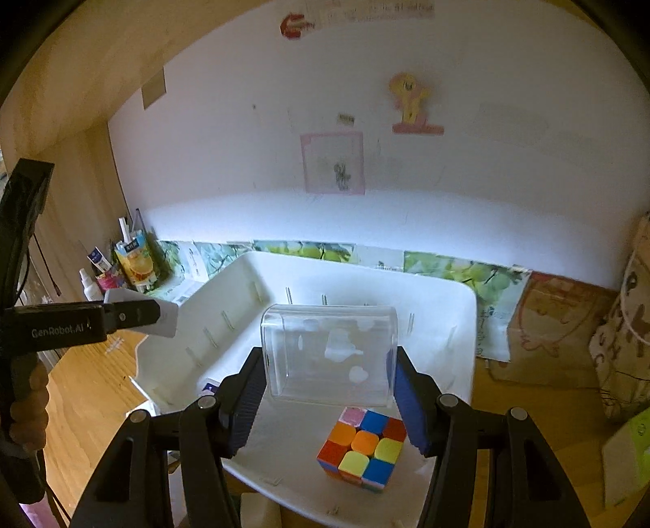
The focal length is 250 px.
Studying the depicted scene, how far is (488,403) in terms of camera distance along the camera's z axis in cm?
20.5

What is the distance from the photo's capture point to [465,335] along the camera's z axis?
206mm

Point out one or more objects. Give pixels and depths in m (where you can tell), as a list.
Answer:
- clear plastic box (329, 353)
- colourful puzzle cube (364, 449): 0.149 m

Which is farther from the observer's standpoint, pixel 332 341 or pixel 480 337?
pixel 480 337

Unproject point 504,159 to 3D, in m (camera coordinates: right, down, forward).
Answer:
(0.167, -0.121, 0.172)

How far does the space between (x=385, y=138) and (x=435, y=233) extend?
11.1 cm

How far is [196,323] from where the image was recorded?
28.4 centimetres

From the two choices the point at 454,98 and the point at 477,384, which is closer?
the point at 454,98

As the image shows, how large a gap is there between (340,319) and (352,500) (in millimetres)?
170

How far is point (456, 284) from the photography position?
23.5cm

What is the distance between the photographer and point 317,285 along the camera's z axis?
32.6 centimetres

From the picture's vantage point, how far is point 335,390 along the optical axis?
0.118 meters

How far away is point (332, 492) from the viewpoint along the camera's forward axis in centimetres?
16.0

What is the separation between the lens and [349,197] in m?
0.263

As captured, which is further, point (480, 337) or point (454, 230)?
point (480, 337)

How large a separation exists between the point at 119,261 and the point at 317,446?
55.2 cm

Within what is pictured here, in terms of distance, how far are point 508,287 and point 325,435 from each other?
9.99 inches

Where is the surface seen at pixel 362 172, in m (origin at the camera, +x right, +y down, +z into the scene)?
(0.035, -0.119, 0.241)
